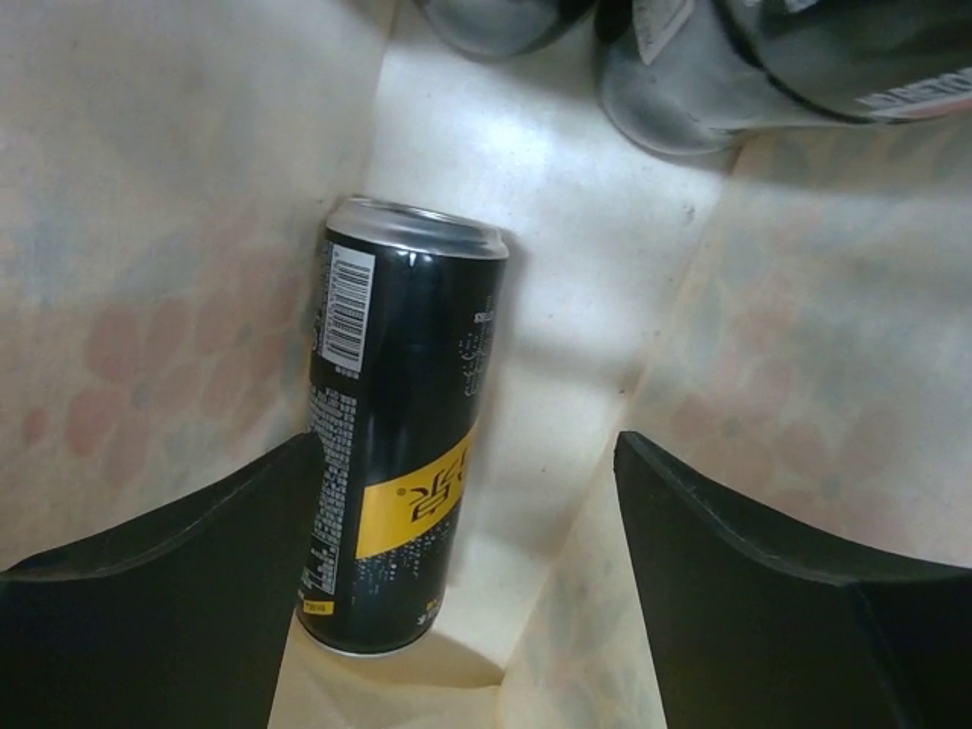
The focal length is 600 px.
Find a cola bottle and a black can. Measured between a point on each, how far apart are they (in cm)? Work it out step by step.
Cola bottle: at (696, 75), depth: about 11.4 cm
Black can: at (413, 274), depth: about 16.4 cm
Gap across the image: about 6.8 cm
Depth gap = 16.4 - 11.4 = 5.0 cm
Total distance = sqrt(gap across the image^2 + depth gap^2) = sqrt(6.8^2 + 5.0^2) = 8.4 cm
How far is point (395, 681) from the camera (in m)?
0.23
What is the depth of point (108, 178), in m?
0.10
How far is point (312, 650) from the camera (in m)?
0.23
